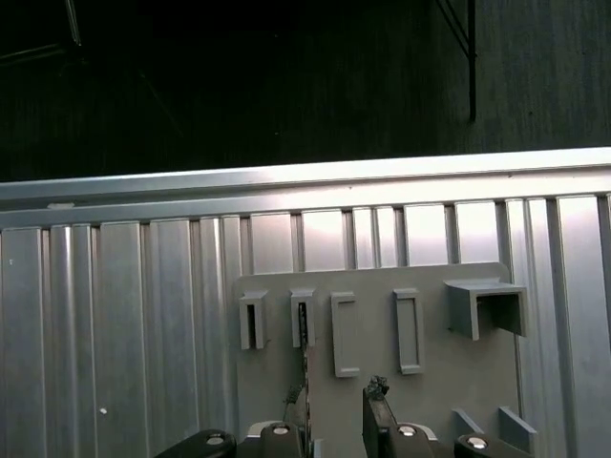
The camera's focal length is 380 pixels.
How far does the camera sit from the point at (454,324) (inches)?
10.8 in
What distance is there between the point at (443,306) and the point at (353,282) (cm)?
7.0 cm
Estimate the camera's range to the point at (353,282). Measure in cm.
28.5 cm
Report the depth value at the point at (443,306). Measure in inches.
11.2 in
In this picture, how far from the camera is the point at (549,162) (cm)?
29.4 cm
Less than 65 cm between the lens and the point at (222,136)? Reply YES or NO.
NO
